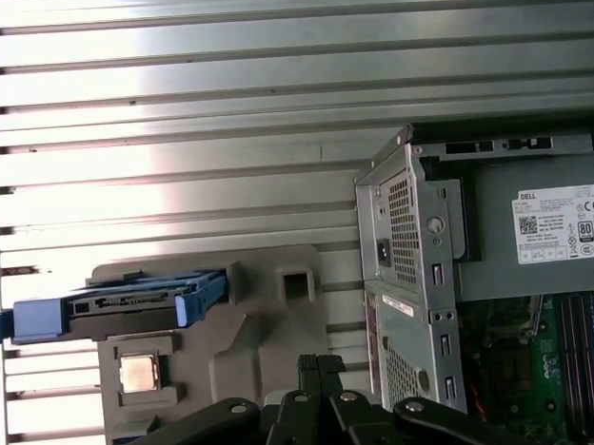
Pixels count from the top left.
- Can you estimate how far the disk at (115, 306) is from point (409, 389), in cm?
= 18.8
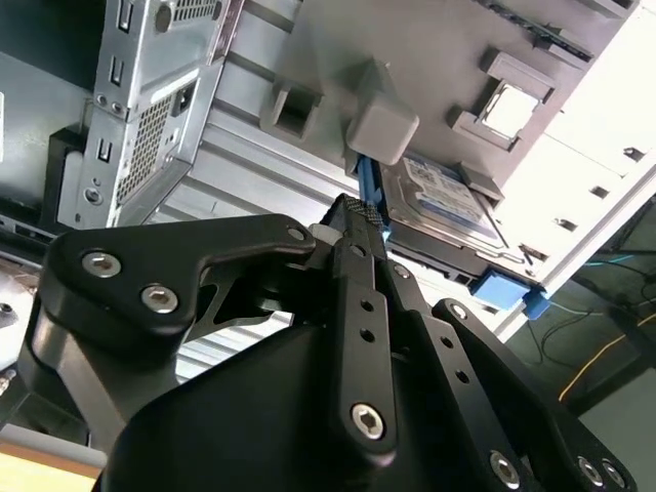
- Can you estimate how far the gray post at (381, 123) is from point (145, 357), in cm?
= 16.3
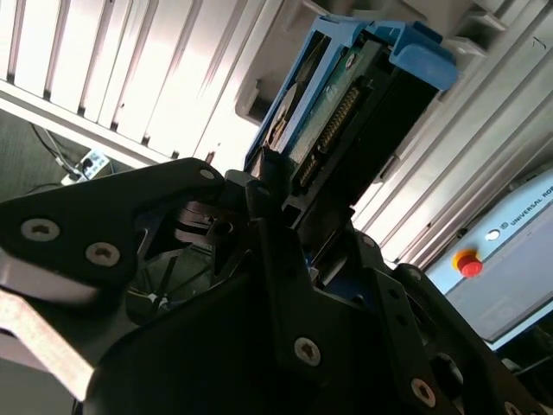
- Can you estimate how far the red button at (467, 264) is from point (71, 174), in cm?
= 139.9
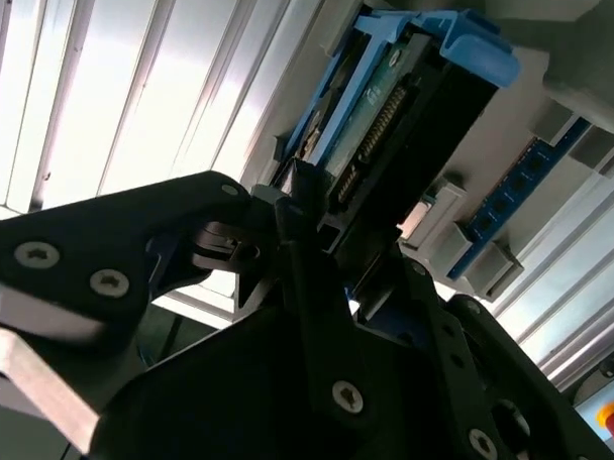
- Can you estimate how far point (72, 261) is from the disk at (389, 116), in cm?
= 8.0
